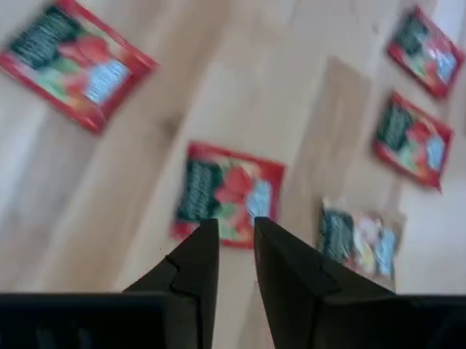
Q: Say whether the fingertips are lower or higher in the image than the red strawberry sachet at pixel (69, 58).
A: Lower.
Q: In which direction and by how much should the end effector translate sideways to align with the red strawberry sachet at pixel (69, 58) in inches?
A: Left 3.9 inches.
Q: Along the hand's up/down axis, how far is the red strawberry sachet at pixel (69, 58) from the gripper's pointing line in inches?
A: Up 2.3 inches.
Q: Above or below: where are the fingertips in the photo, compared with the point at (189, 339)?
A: Above.
